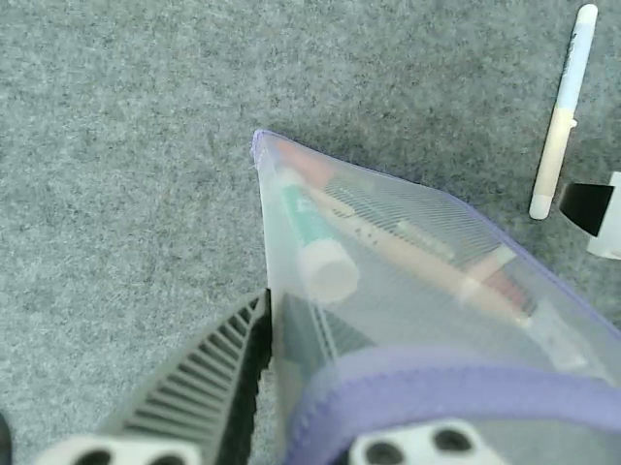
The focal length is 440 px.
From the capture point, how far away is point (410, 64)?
11.15 inches

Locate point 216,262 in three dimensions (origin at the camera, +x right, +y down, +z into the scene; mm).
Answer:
(-58, 18, 273)

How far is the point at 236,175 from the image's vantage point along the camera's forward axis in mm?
273

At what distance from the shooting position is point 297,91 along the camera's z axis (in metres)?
0.276

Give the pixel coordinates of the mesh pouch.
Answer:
(426, 290)

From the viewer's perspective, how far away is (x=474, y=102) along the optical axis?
288 mm

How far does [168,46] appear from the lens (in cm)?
26.8

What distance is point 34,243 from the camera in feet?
0.862

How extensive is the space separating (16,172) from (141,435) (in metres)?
0.244

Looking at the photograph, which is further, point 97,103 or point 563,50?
point 563,50

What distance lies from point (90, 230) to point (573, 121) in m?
0.314

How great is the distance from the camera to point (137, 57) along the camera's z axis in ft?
0.873

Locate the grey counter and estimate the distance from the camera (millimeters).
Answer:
(117, 145), 266 millimeters

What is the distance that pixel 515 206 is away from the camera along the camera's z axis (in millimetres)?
292

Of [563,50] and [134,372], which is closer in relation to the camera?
[134,372]

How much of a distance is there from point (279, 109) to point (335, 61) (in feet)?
0.154

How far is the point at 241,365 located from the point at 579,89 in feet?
0.992

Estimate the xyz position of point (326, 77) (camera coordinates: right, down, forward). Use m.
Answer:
(0.011, -0.099, 0.278)

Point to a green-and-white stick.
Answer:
(312,242)
